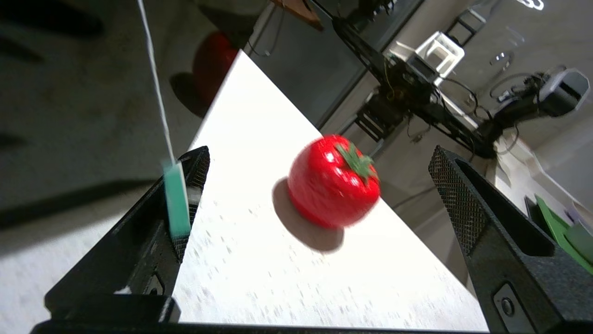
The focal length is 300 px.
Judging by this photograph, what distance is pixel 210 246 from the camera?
193 mm

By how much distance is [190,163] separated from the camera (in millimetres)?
102

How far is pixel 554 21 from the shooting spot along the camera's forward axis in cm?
136.9

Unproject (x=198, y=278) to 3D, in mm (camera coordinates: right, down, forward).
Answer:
(-59, 65, 175)

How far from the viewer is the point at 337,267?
0.240 metres

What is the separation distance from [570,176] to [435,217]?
1.764 ft

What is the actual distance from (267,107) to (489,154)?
37.30 inches

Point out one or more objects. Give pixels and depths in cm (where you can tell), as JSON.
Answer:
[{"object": "red tomato", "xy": [334, 181], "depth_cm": 22.2}, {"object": "green tag", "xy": [176, 203], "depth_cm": 8.6}, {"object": "thin white string", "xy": [155, 79]}]

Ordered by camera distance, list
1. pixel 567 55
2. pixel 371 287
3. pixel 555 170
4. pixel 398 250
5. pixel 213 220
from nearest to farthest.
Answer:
1. pixel 213 220
2. pixel 371 287
3. pixel 398 250
4. pixel 555 170
5. pixel 567 55

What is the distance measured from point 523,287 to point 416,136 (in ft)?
3.889

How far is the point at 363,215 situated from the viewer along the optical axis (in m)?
0.239

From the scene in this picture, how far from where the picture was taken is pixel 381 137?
1.066 meters

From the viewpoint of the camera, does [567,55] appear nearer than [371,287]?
No

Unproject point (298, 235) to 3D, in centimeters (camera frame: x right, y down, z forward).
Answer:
(0.0, 5.5, 24.1)

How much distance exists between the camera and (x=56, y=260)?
0.142 m

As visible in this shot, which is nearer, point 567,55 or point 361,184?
point 361,184

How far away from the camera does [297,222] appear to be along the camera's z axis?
0.252 meters

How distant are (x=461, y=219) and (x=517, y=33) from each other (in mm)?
1811
